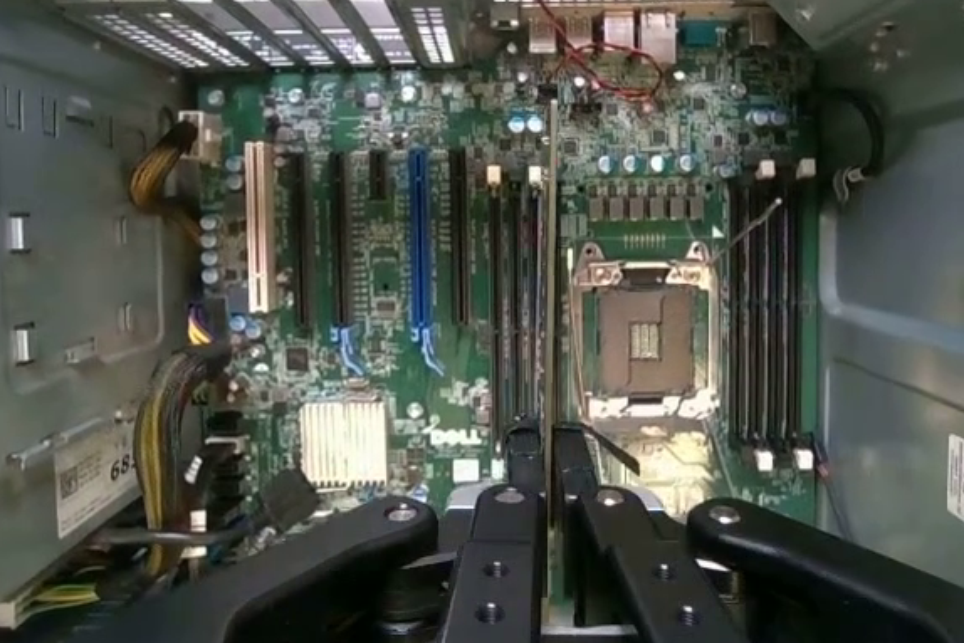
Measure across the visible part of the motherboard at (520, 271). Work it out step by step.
Actual span ≈ 31.7 cm
Endpoints: (200, 271), (815, 271)
Span in the image = 815 − 200 = 615 px
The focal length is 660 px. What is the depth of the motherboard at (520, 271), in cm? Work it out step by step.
Distance from the camera = focal length × actual span ÷ span in the image = 660 × 31.7 ÷ 615 = 34.0 cm
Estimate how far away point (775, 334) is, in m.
0.342
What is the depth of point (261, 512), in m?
0.288
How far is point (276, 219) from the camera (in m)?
0.342
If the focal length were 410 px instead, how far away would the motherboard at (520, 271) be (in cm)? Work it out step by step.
Distance from the camera = focal length × actual span ÷ span in the image = 410 × 31.7 ÷ 615 = 21.1 cm
